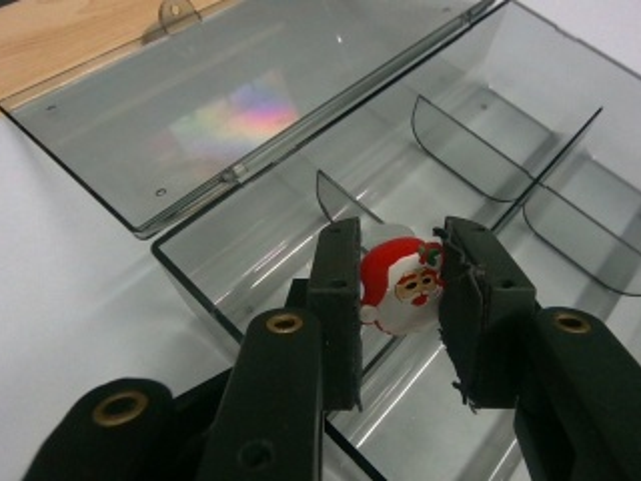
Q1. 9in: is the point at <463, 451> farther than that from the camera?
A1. No

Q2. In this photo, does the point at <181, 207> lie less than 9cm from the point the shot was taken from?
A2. No

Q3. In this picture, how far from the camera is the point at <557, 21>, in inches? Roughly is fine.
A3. 10in

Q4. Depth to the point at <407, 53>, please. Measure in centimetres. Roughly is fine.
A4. 16cm

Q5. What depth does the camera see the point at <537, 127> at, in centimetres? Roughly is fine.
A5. 21cm

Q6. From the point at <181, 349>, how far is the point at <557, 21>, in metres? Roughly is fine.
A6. 0.28m

